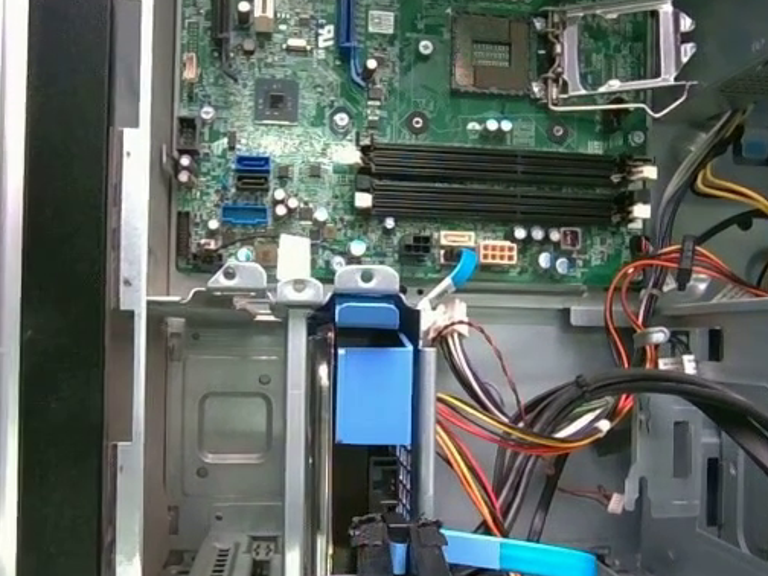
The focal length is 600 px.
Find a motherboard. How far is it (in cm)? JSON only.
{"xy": [361, 112], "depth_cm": 30.6}
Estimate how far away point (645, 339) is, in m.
0.294
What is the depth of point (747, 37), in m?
0.264
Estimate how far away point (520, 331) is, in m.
0.324
